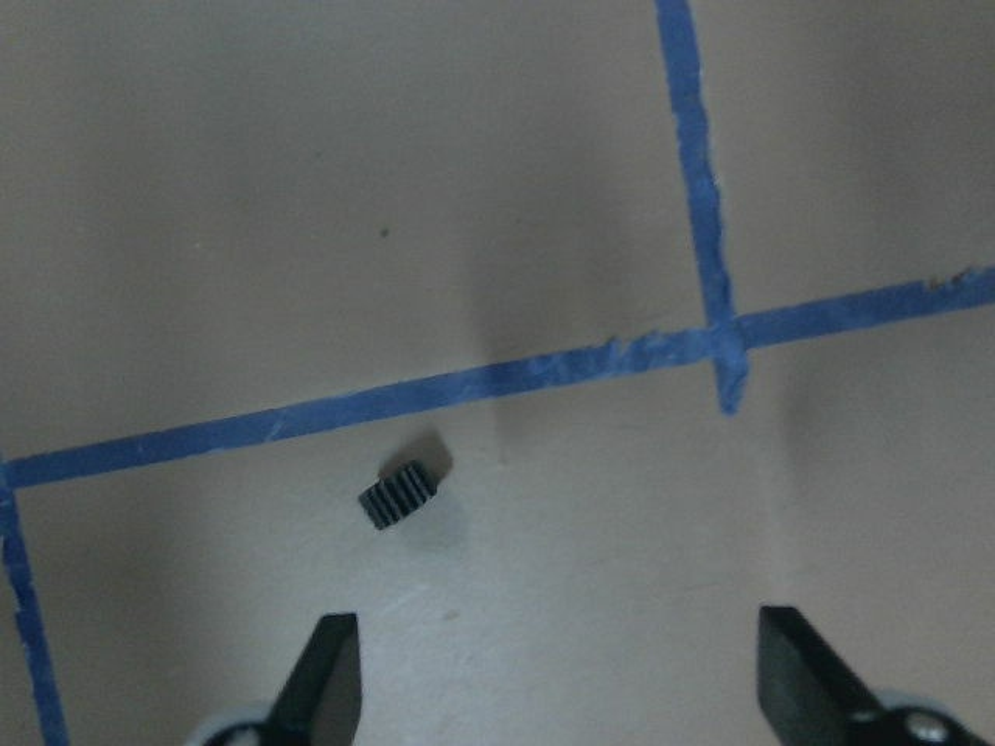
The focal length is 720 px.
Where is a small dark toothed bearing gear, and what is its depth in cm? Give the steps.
Position in the image: (406, 490)
Endpoints: (368, 513), (430, 474)
Size in the image = sqrt((430 - 368)^2 + (513 - 474)^2) = 73 px
True size: about 2.2 cm
Distance = focal length * true size / size in the image = 720 * 2.2 / 73 = 21.7 cm
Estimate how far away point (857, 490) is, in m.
0.208
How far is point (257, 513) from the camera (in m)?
0.233
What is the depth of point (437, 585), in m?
0.227
